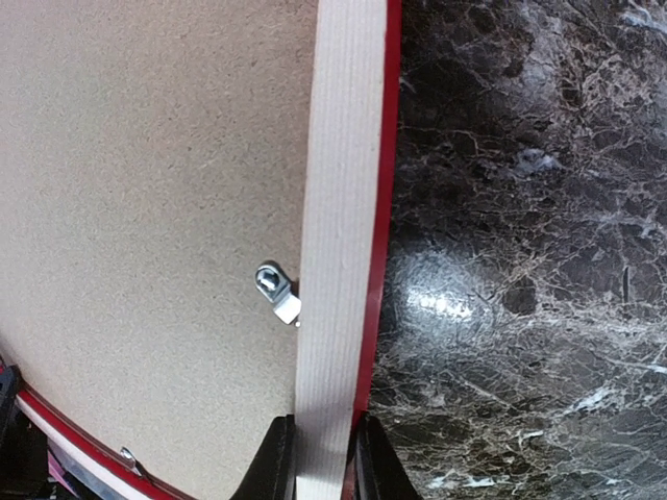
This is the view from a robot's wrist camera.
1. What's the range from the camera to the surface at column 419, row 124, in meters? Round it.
0.12 m
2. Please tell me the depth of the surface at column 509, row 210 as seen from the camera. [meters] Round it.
0.12 m
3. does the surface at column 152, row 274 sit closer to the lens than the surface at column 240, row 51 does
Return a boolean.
false
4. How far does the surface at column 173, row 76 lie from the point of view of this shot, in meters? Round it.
0.11 m
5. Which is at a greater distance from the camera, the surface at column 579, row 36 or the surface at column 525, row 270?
the surface at column 525, row 270
